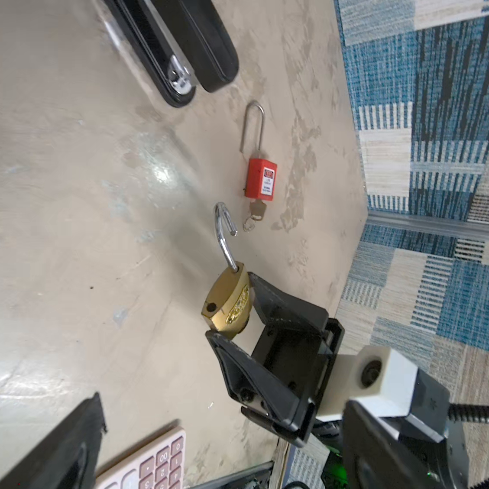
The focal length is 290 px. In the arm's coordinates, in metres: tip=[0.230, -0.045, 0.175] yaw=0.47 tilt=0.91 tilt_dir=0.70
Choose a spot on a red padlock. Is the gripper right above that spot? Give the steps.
Red padlock: pixel (261, 178)
Spot straight below the gripper: (19, 287)
Offset right in the picture ~ 0.260 m
Offset up in the picture ~ 0.056 m
Picture right, in the arm's axes = (cos(yaw), sin(yaw)) = (cos(0.47), sin(0.47)) = (0.892, 0.453)
Picture up, in the arm's axes = (-sin(yaw), cos(yaw)) = (-0.453, 0.892)
Move = offset right * picture right + offset up * picture up = 0.260 * (0.892, 0.453) + 0.056 * (-0.453, 0.892) = (0.207, 0.168) m
Goal = tip + move = (0.230, -0.045) + (0.207, 0.168) = (0.437, 0.123) m
Distance to move = sqrt(0.207**2 + 0.168**2) = 0.267 m
Lined up (within 0.02 m)? 0.267 >= 0.02, so no
